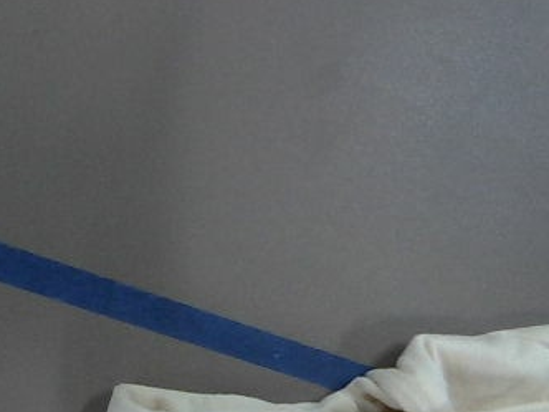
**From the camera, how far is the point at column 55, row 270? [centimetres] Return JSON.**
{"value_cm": 21.1}

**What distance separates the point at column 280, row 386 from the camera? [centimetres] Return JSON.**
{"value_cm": 22.7}

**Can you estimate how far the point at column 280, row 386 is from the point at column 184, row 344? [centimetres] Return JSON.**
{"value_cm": 3.1}

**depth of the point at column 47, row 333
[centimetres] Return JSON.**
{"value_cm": 20.9}

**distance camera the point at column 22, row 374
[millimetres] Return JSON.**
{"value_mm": 206}

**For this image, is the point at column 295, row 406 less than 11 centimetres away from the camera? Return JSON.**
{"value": false}

